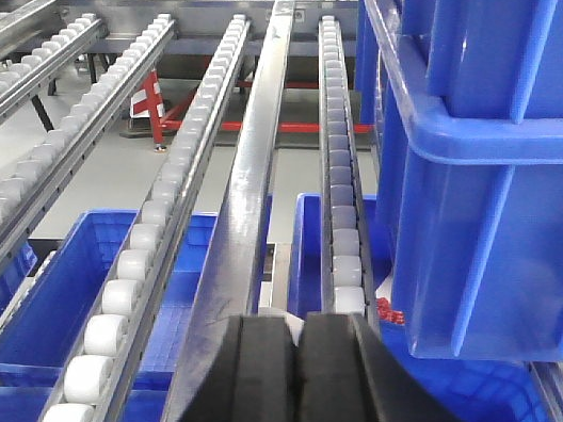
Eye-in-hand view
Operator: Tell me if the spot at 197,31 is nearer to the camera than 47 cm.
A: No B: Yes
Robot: A
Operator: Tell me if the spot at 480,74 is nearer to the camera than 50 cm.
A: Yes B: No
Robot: A
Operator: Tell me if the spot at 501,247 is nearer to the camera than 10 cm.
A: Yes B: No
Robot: B
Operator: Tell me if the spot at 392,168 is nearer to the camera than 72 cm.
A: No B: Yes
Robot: B
